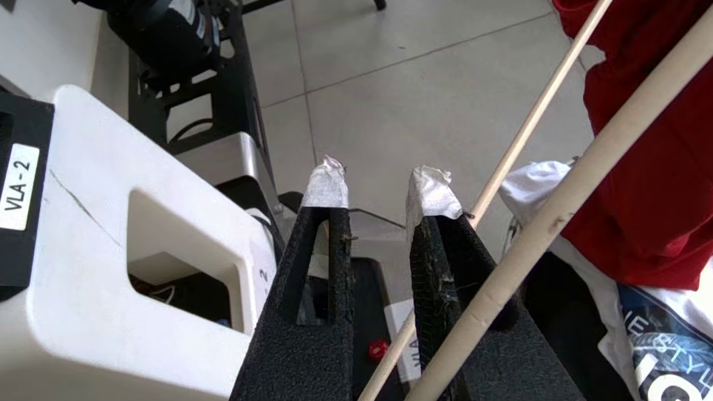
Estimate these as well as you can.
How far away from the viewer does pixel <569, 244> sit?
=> I'd say 22.1 inches.
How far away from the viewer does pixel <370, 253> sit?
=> I'd say 28.2 inches.
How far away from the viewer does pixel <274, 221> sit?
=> I'd say 18.6 inches.
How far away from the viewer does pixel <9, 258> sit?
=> I'd say 7.1 inches.
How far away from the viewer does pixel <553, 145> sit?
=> I'd say 38.5 inches.
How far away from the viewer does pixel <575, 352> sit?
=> I'd say 20.7 inches.
